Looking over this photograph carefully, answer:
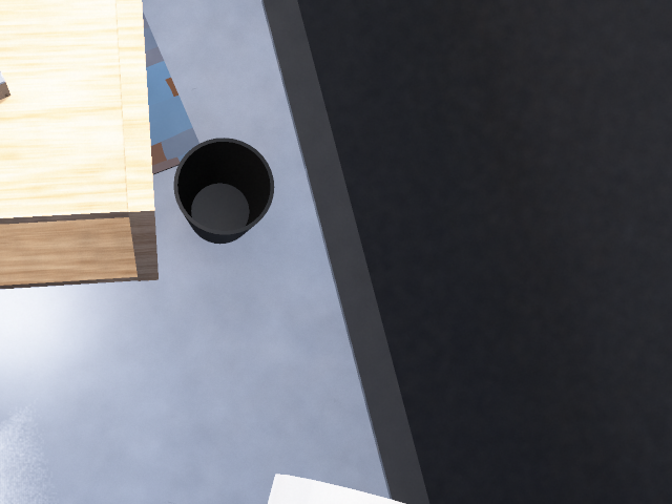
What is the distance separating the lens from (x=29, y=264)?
1.030 m

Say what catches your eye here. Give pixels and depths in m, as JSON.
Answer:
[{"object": "cup", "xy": [223, 189], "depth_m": 1.077}]

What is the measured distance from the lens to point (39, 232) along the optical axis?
3.398 ft

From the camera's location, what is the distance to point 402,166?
4.867 feet

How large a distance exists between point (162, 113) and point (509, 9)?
0.301m

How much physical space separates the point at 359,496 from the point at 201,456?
623 millimetres

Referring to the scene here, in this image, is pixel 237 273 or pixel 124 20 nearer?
pixel 124 20

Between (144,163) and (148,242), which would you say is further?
(148,242)

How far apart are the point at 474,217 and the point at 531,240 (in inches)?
6.31

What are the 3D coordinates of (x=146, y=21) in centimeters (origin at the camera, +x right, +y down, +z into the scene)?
(-16.1, -19.6, 110.0)

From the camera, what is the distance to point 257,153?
3.283ft

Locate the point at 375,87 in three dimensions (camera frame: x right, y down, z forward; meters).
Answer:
(0.047, -0.195, 1.529)

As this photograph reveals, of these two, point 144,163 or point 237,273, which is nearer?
point 144,163

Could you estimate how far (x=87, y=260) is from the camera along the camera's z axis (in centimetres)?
103.6

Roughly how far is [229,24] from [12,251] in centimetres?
26.9

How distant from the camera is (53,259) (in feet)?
3.387

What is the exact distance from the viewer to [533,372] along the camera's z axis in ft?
3.824

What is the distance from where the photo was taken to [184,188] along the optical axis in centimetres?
102.2
